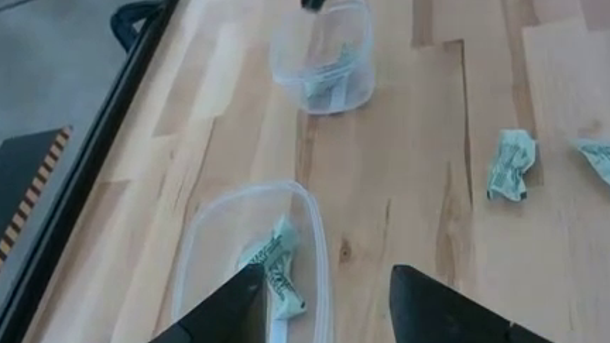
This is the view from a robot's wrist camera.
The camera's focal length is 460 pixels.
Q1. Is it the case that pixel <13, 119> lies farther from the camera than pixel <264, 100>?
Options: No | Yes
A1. Yes

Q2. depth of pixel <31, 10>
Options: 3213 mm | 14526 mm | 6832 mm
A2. 3213 mm

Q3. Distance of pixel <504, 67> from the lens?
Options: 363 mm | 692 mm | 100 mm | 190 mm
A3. 363 mm

